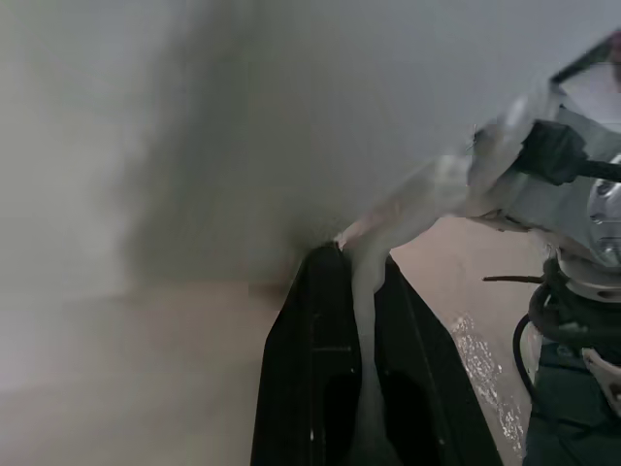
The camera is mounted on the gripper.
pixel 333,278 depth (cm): 7.1
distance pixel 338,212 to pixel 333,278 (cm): 1.5
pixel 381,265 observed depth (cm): 7.3
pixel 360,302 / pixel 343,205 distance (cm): 2.1
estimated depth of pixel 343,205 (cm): 7.9
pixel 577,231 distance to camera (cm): 15.6
